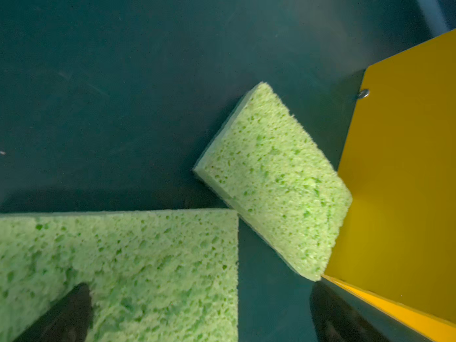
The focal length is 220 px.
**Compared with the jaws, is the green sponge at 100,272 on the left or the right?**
Left.

